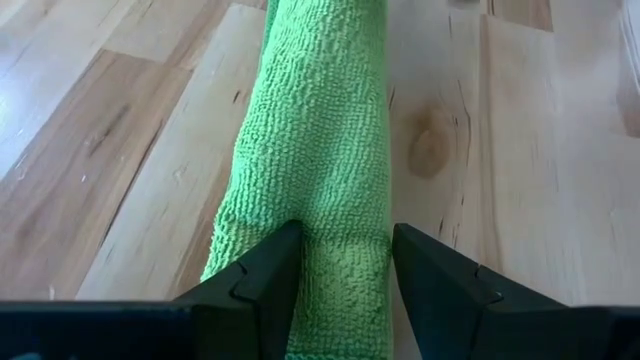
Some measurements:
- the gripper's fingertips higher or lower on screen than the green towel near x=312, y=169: Lower
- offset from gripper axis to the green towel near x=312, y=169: Left by 0.014 metres, then up by 0.022 metres
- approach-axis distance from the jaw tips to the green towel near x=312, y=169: 0.010 metres
